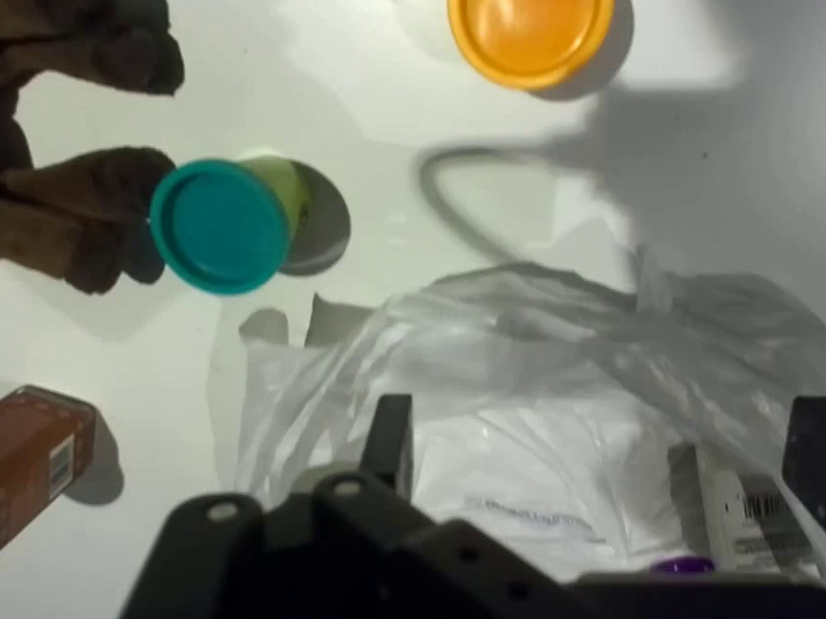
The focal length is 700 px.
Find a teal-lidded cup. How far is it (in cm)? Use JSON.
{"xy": [227, 211], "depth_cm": 25.6}
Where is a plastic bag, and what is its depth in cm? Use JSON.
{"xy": [567, 375], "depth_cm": 31.5}
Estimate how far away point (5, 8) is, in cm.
23.8
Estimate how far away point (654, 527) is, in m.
0.345
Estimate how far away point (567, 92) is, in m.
0.273
